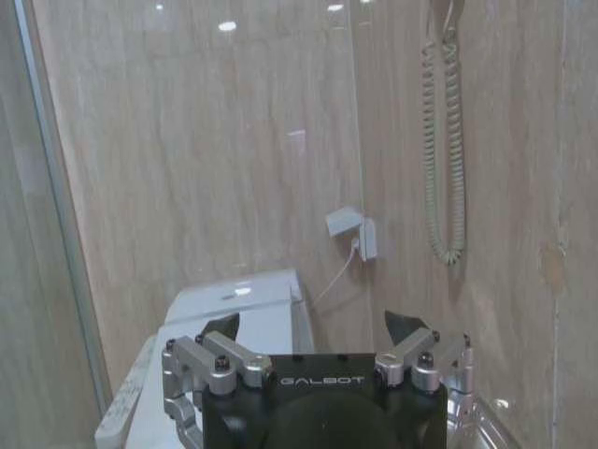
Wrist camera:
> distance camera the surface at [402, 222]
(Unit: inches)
It's 29.6in away.
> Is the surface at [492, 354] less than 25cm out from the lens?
no
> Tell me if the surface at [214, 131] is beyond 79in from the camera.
no
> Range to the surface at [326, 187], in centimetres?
Close to 113.6cm.
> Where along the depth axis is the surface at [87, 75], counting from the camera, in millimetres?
Maybe 1078mm.
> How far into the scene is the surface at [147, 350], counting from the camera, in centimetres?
That's 91.0cm.
